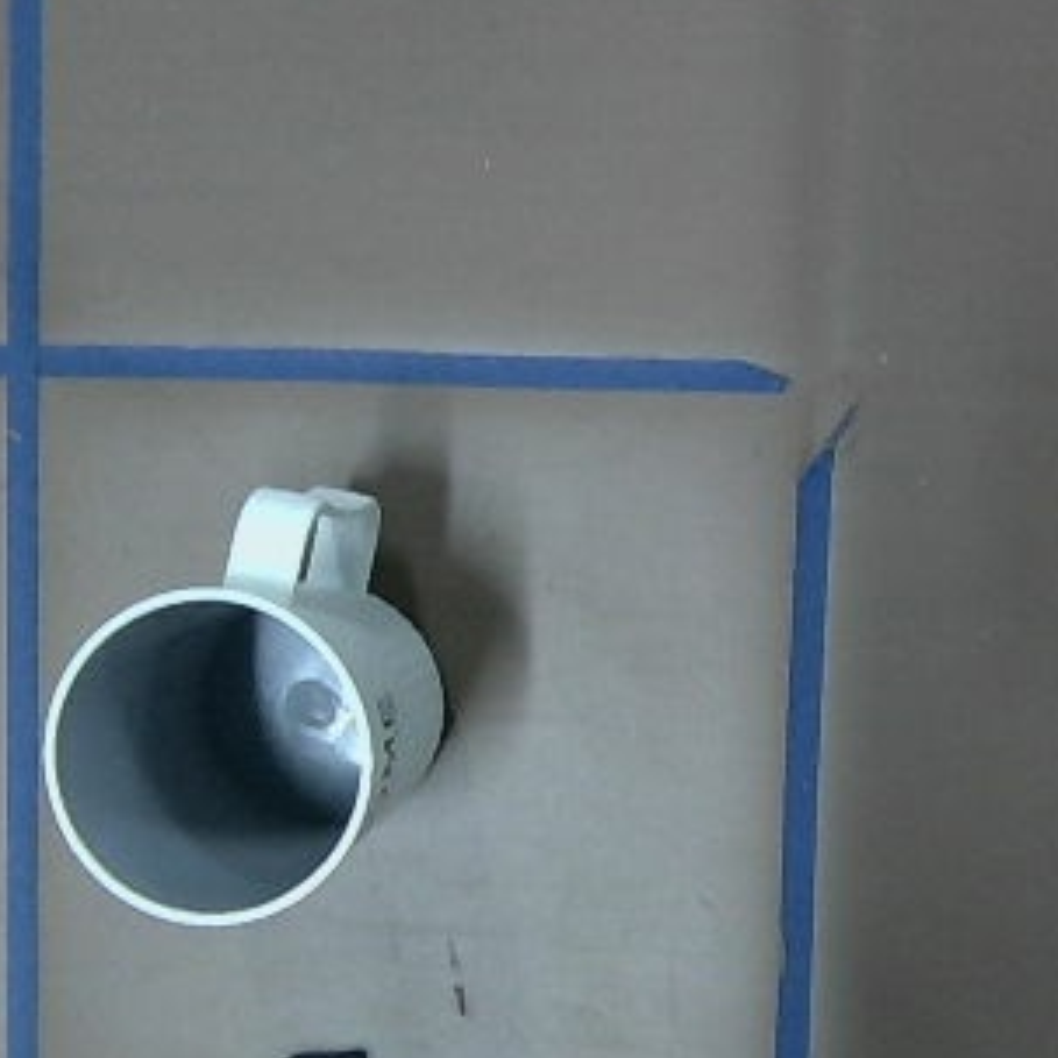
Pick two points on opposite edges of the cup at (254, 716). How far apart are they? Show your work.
Real size ≈ 10.5 cm
Endpoints: (84, 866), (384, 604)
Size in pixels = √((384 − 84)² + (866 − 604)²) = 398 px
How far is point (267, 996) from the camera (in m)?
0.492
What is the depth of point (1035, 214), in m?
0.462
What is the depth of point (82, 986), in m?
0.495
